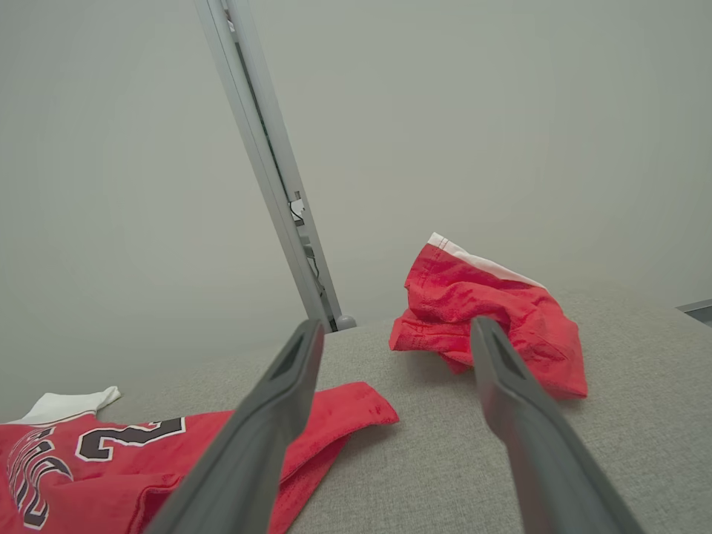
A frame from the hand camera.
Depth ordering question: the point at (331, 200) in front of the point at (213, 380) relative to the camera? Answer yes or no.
No.
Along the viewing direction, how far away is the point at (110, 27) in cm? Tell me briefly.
Depth: 56.0 centimeters.
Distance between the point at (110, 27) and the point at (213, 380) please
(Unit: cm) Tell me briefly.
approx 54.3 centimeters
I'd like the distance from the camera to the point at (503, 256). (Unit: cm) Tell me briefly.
About 70.4 centimeters from the camera.
